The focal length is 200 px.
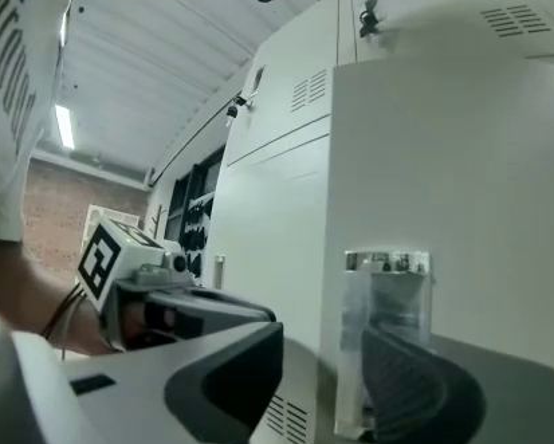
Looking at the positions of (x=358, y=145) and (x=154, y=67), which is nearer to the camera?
(x=358, y=145)

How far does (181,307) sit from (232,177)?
0.914 feet

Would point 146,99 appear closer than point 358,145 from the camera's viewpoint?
No

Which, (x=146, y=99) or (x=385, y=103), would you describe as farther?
(x=146, y=99)

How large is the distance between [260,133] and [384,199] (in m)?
0.260

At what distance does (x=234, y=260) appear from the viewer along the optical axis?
316 mm

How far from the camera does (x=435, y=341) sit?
106 millimetres

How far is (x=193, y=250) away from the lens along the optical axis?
2.467m

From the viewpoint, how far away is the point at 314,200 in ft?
0.718

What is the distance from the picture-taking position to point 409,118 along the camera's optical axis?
0.499 feet

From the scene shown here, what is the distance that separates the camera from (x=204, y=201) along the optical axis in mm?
2559

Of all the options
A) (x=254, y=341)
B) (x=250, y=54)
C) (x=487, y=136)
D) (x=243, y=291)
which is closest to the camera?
(x=254, y=341)

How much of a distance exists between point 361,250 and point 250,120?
34.9cm

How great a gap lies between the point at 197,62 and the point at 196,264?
2094 mm

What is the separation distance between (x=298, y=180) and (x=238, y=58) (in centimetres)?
198.3

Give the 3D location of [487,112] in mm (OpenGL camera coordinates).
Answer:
(165, 93, -99)

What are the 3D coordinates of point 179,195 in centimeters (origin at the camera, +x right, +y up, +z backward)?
(-172.7, 46.5, -351.8)

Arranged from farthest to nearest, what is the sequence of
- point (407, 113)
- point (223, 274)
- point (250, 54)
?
1. point (250, 54)
2. point (223, 274)
3. point (407, 113)

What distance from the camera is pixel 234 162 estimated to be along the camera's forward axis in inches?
15.41

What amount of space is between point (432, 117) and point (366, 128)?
66 millimetres

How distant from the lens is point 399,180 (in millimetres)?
150

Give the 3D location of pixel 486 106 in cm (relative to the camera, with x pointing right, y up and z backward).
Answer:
(16.6, 9.9, -10.0)

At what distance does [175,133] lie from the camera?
2.803 meters
